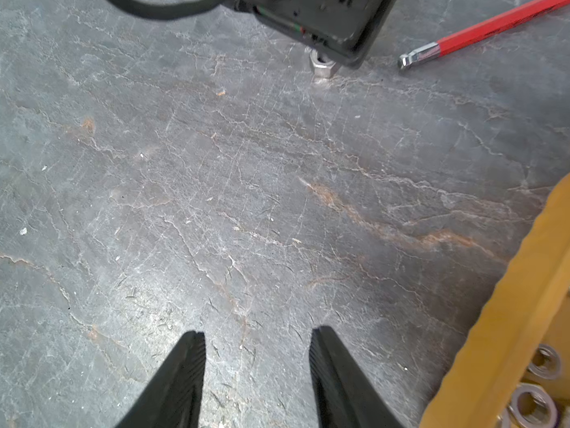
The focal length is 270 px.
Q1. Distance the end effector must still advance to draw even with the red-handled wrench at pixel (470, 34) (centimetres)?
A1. about 17.5 centimetres

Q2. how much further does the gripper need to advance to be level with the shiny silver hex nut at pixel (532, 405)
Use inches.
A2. about 1.0 inches

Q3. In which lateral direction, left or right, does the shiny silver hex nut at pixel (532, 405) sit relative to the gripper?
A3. right

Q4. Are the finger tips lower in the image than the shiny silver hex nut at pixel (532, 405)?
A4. no

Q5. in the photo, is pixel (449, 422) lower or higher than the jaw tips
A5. lower

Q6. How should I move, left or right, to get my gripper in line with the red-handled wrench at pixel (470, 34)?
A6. right

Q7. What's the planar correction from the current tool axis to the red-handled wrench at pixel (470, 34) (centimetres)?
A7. 15.9 centimetres to the right / 10.0 centimetres up

